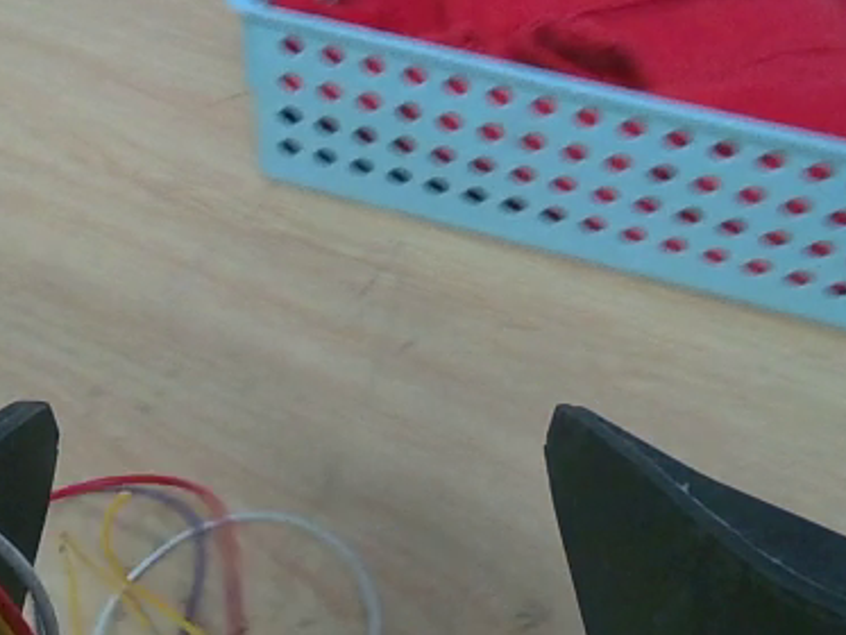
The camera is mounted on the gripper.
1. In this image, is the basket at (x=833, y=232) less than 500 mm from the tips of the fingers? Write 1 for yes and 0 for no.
1
